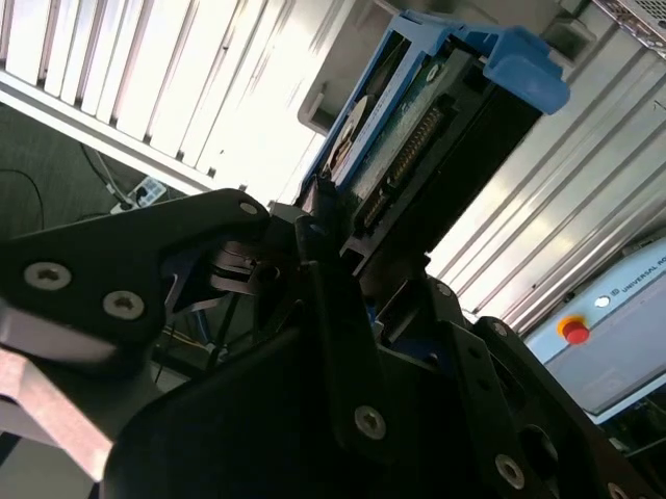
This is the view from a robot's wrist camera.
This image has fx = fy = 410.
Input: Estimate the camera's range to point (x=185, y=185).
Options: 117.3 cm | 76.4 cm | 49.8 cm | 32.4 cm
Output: 49.8 cm
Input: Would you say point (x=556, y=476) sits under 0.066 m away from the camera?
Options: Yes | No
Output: No
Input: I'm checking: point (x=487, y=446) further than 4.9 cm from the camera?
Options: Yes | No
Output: Yes
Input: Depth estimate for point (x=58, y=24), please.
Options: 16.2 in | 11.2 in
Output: 16.2 in
